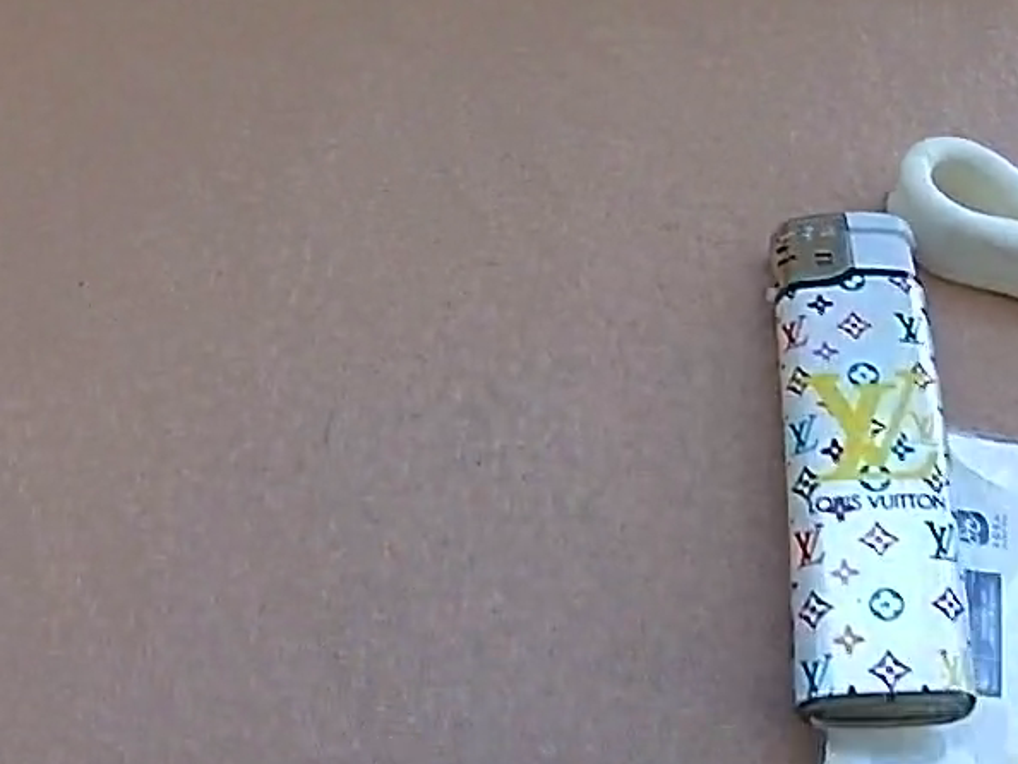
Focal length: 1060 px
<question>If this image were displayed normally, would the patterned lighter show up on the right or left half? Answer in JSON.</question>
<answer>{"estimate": "right"}</answer>
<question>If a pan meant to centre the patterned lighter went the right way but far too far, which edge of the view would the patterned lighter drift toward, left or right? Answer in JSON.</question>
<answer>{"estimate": "left"}</answer>
